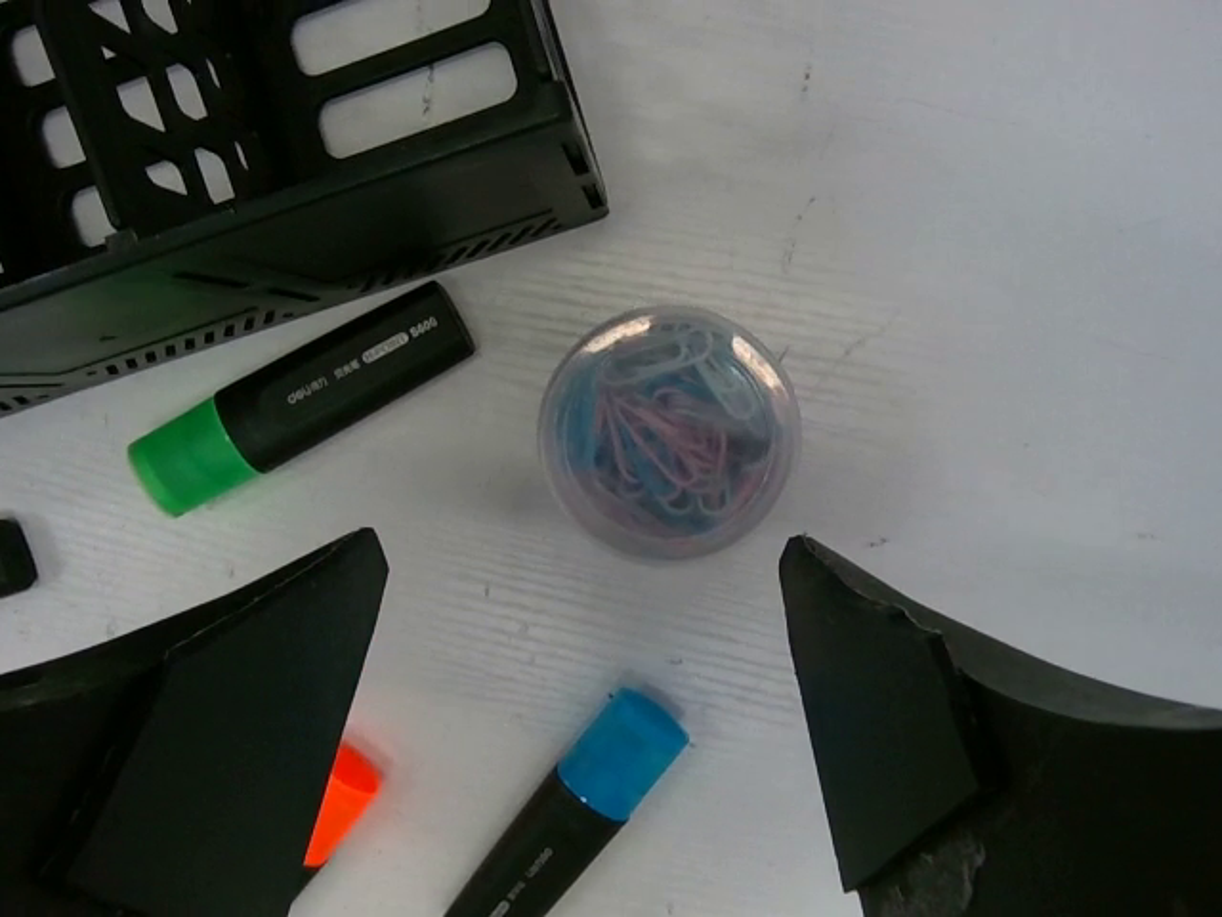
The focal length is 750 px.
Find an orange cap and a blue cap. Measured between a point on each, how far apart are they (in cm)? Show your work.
Orange cap: at (354, 784), depth ≈ 22.8 cm
Blue cap: at (634, 740), depth ≈ 21.7 cm
Gap across the image ≈ 8.7 cm
Depth gap = 22.8 - 21.7 = 1.1 cm
Distance = sqrt(gap across the image^2 + depth gap^2) = sqrt(8.7^2 + 1.1^2) = 8.8 cm
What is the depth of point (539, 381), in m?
0.220
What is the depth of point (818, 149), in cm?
20.6
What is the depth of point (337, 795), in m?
0.225
